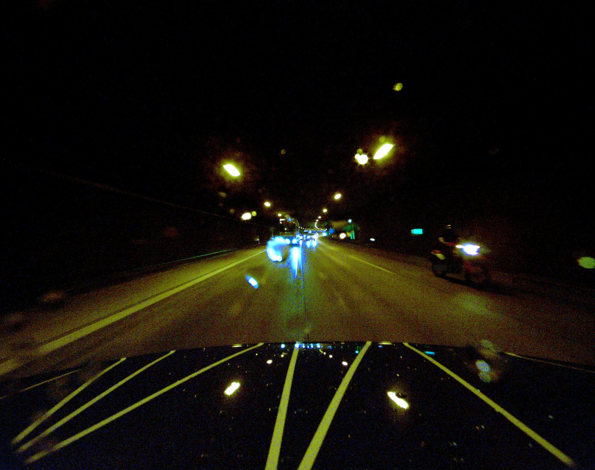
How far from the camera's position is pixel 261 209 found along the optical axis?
83.9 feet

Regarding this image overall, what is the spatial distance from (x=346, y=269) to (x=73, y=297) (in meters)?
9.49

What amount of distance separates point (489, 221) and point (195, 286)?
12.5m

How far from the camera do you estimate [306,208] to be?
26175mm

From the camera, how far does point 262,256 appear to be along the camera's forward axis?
16395 mm

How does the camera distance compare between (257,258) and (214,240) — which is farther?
(214,240)

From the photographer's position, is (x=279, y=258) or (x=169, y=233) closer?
(x=169, y=233)

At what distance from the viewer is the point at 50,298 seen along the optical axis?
5.71 metres

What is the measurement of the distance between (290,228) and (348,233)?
12390mm

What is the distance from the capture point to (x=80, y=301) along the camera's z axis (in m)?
5.86

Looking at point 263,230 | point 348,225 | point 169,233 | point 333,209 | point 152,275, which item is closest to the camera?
point 152,275

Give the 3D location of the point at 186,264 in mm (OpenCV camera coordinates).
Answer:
(-6453, 1587, 12069)

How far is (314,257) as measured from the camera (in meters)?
15.5

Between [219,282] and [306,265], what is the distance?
4.75m

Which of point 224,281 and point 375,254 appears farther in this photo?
point 375,254

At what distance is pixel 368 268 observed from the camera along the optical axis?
10000mm

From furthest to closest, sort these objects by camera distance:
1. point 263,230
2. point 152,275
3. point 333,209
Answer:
point 263,230 > point 333,209 > point 152,275

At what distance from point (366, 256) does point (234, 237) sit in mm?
15039

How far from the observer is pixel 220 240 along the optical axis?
19.9 metres

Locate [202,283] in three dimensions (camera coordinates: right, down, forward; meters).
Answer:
(-3.51, 1.68, 7.58)

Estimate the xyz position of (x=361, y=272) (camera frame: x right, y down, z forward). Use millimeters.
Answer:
(2767, 1516, 9163)

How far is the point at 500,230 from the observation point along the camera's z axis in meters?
8.90

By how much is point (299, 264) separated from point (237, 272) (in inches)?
141
